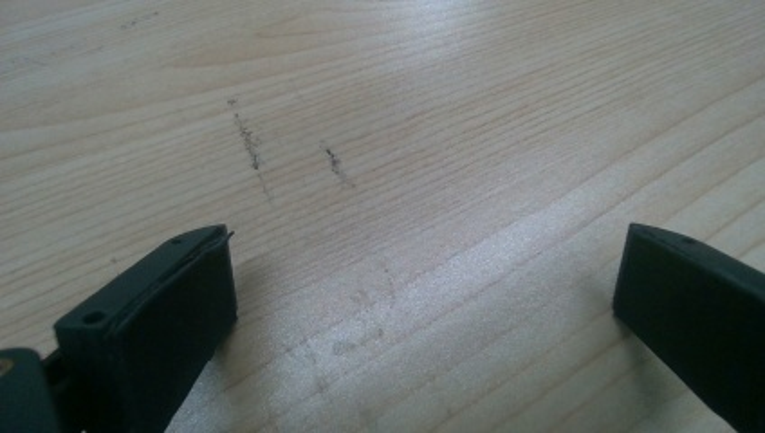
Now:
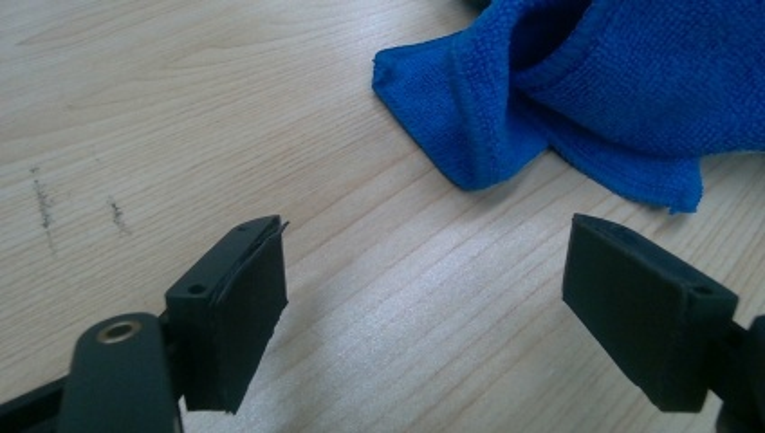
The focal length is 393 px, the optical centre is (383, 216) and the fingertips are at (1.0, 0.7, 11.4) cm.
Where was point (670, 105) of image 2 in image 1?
out of view
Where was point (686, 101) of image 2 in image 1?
out of view
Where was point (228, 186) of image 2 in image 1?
[459, 143]
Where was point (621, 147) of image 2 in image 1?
out of view
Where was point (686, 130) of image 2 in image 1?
out of view
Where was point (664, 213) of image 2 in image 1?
out of view
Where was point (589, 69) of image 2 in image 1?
out of view
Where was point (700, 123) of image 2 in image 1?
out of view
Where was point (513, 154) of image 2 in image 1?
out of view
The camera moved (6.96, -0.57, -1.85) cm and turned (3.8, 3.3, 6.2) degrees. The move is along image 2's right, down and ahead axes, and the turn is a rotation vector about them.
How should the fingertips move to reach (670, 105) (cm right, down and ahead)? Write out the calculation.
Same point in image 1: out of view, so can't triangulate
Depth by eye ≈ 12.2 cm
Right of the camera = (x − centre x) × depth / focal length = (670 − 383) × 12.2 / 393 = 8.9 cm
Down from the camera = (y − centre y) × depth / focal length = (105 − 216) × 12.2 / 393 = -3.4 cm
From the fingertips = (right, down, depth) − fingertips = (8.9, -3.4, 12.2) − (1.0, 0.7, 11.4) = (7.9, -4.1, 0.8) cm
Between the fingers? no
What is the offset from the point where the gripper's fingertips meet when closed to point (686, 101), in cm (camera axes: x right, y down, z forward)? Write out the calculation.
Same point in image 1: out of view, so can't triangulate
Depth by eye ≈ 12.0 cm
Right of the camera = (x − centre x) × depth / focal length = (686 − 383) × 12.0 / 393 = 9.3 cm
Down from the camera = (y − centre y) × depth / focal length = (101 − 216) × 12.0 / 393 = -3.5 cm
From the fingertips = (right, down, depth) − fingertips = (9.3, -3.5, 12.0) − (1.0, 0.7, 11.4) = (8.3, -4.2, 0.6) cm
Between the fingers? no
